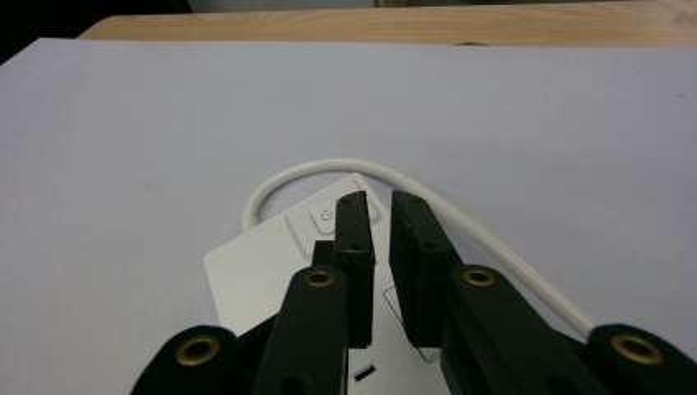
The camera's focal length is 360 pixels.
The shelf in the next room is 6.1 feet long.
Prompt: Compared to the surface at (x=291, y=163), how much farther from the lens is the surface at (x=467, y=28)?
Response: 85 millimeters

Prompt: Checking: how far is the power button near (x=326, y=218) from my camera right now?
Response: 160 millimeters

Prompt: If I'm looking through this camera, how far away is the surface at (x=641, y=58)?
Response: 215 millimeters

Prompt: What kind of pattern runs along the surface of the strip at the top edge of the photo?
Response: wood grain

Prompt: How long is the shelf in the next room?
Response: 6.1 feet

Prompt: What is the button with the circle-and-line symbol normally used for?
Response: It is normally used to turn a device on or off.

Prompt: The surface at (x=466, y=354) or the surface at (x=627, y=213), farther from camera?
Response: The surface at (x=627, y=213)

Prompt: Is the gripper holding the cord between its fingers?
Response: no

